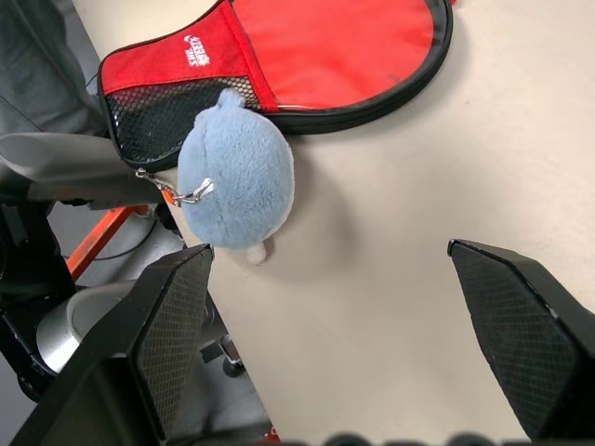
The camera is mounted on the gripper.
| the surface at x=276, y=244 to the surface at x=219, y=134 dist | 0.08 m |
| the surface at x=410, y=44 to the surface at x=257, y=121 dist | 0.14 m |
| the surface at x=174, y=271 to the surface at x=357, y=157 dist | 0.19 m |
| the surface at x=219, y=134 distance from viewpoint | 0.20 m |
